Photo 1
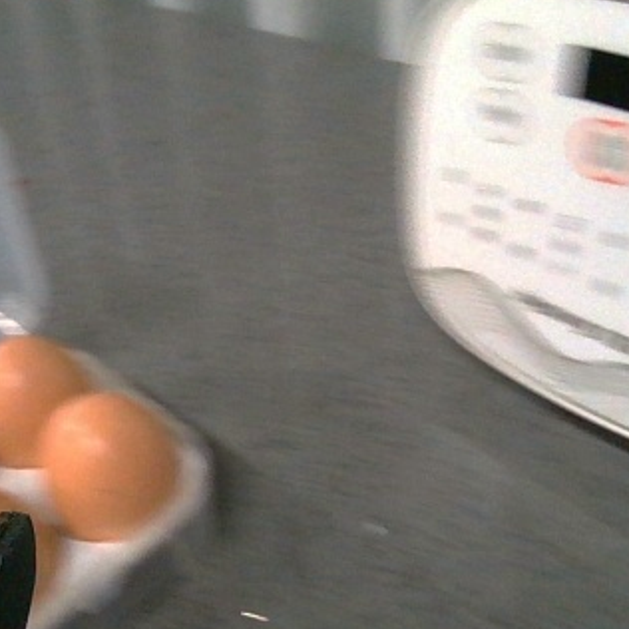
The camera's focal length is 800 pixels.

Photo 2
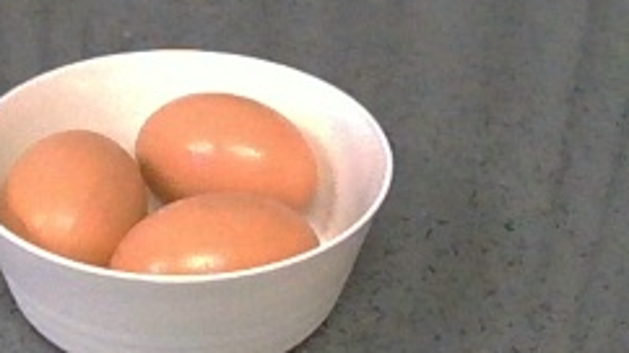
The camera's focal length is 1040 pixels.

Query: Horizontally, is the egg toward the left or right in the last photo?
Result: left
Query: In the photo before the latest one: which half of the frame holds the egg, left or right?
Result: left
